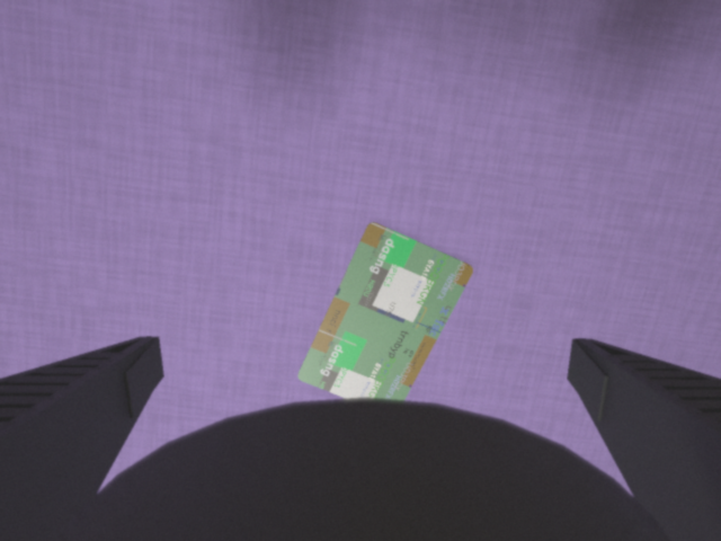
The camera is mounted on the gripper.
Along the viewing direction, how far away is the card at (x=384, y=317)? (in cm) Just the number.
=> 24.4
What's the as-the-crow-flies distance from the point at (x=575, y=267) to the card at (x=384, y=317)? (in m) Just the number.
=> 0.092
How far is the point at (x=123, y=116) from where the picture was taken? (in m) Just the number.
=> 0.215
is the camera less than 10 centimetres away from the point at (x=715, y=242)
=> no
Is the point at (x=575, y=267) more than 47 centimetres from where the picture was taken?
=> no
